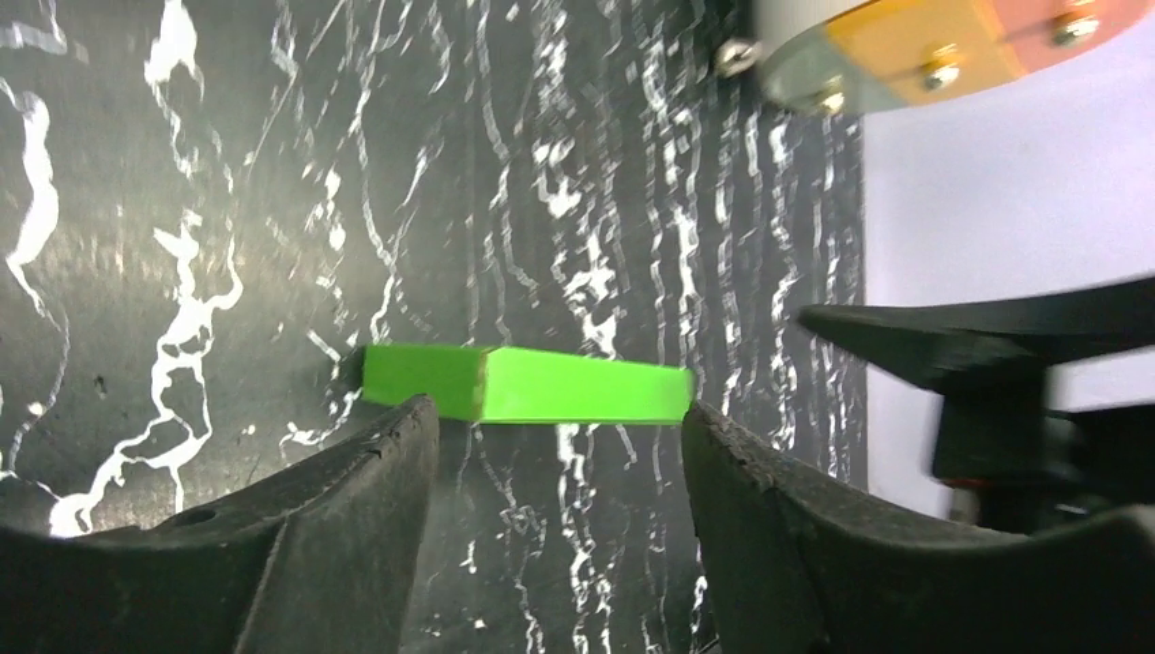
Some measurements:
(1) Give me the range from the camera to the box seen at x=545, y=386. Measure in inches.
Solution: That's 8.4 in.
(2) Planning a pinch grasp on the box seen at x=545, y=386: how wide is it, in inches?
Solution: Roughly 1.1 in.
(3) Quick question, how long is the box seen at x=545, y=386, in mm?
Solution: I make the box seen at x=545, y=386 about 152 mm.
